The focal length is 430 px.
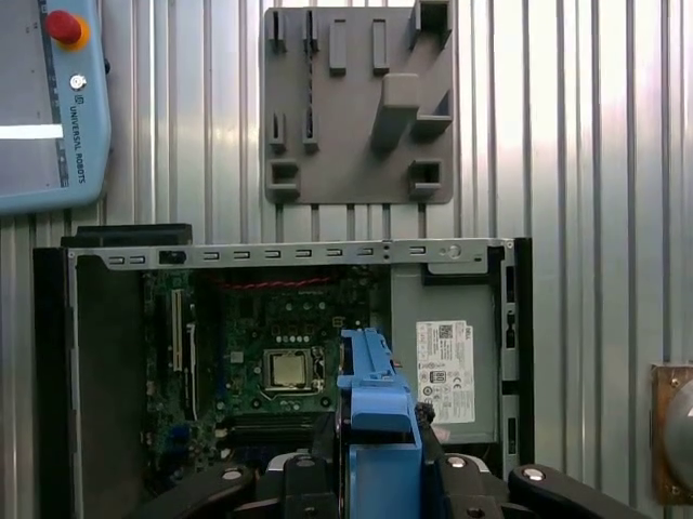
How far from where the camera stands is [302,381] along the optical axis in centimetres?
45.7

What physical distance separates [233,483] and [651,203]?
0.544 meters

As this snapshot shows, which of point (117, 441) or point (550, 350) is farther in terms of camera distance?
point (550, 350)

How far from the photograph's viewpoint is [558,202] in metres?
0.478

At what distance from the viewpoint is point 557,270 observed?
1.570 ft

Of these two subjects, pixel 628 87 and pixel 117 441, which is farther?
pixel 628 87

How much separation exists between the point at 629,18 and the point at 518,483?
1.878 feet

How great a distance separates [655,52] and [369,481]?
57.9cm

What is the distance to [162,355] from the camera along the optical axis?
45.5 centimetres

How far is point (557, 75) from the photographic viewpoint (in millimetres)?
478

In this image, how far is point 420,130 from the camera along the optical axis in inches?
18.02

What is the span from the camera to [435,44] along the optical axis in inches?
18.46

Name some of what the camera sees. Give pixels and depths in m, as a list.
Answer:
- teach pendant [49, 97]: 0.440 m

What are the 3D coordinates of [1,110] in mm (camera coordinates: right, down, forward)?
(-362, -161, 444)

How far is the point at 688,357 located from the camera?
480 mm

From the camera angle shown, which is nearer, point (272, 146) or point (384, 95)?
point (384, 95)

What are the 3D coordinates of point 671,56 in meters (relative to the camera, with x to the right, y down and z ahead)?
(0.367, -0.235, 0.479)

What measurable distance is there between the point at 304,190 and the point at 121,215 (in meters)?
0.206
